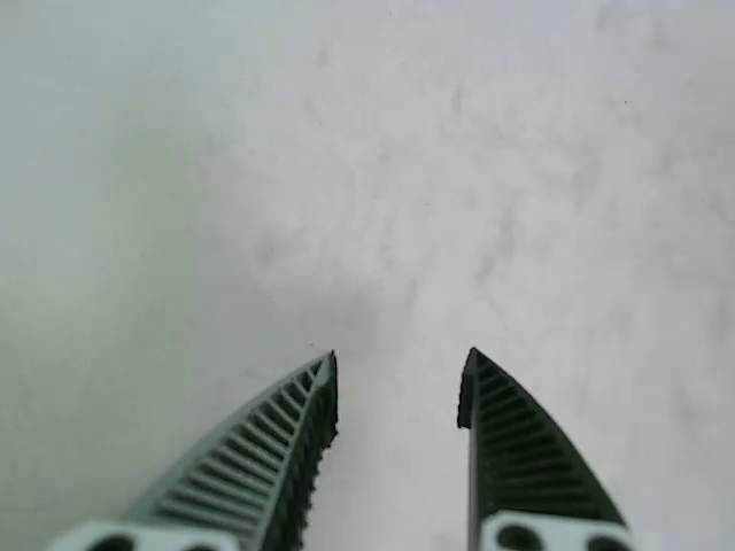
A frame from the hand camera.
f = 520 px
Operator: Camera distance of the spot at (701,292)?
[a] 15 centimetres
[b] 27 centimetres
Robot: a
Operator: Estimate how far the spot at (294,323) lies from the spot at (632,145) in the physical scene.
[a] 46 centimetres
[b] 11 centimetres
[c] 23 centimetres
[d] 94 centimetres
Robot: b
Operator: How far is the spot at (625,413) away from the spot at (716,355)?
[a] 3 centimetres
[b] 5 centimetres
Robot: a
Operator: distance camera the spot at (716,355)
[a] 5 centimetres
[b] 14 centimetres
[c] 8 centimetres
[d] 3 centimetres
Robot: b
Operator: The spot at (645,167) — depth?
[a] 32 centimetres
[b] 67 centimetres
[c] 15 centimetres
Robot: c
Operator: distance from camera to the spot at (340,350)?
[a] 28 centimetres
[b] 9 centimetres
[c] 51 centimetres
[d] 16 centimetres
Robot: d
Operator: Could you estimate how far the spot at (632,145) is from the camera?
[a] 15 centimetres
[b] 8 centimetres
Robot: a
